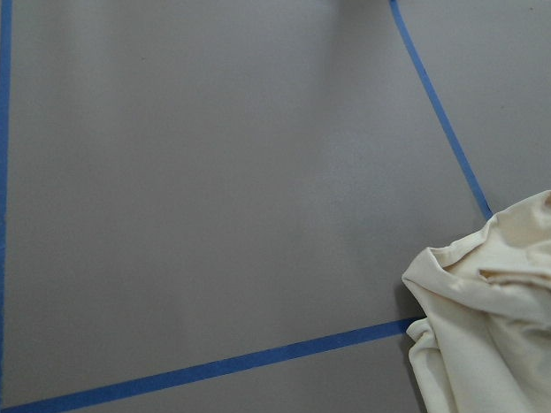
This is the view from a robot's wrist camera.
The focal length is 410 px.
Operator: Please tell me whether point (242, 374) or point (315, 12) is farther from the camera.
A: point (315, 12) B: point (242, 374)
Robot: A
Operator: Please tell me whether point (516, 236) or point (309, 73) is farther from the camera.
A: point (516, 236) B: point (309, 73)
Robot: B
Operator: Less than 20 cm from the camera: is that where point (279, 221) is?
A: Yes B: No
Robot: B
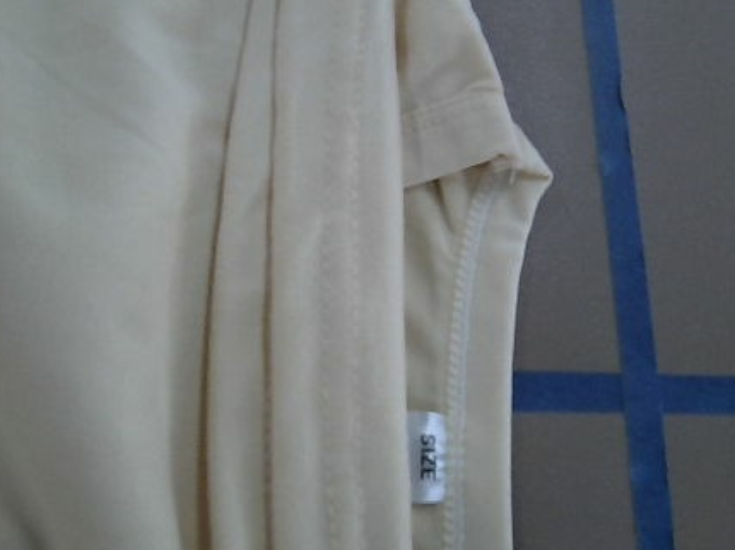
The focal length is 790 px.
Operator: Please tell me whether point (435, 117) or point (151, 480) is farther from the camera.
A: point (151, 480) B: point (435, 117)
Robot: B
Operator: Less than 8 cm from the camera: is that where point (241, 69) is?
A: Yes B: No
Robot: B
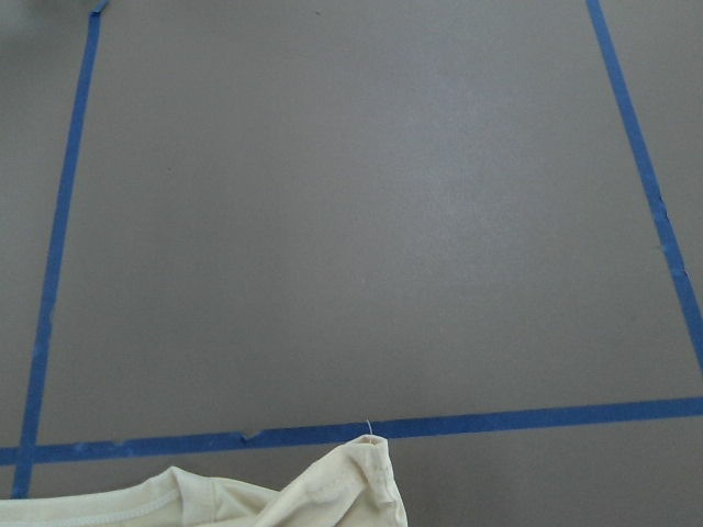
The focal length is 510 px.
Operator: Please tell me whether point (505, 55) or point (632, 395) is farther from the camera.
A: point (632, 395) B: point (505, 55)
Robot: B
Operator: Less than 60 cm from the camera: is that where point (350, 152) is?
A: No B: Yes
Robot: B
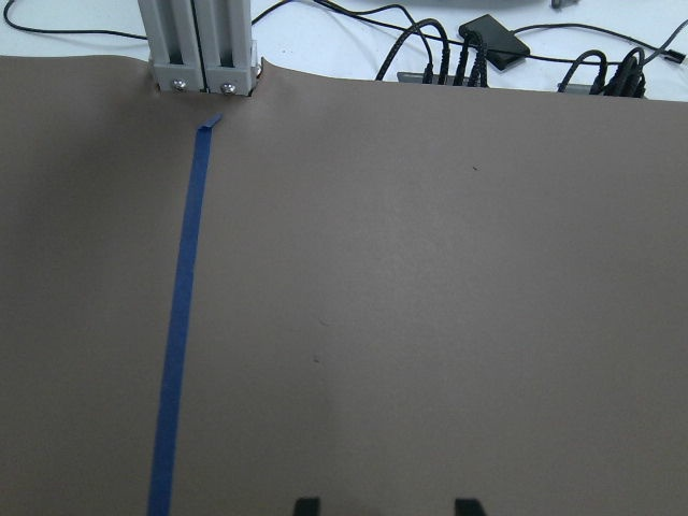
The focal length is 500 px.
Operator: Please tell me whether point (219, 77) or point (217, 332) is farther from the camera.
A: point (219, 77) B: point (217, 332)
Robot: A
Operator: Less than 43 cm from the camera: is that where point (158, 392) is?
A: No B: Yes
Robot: B
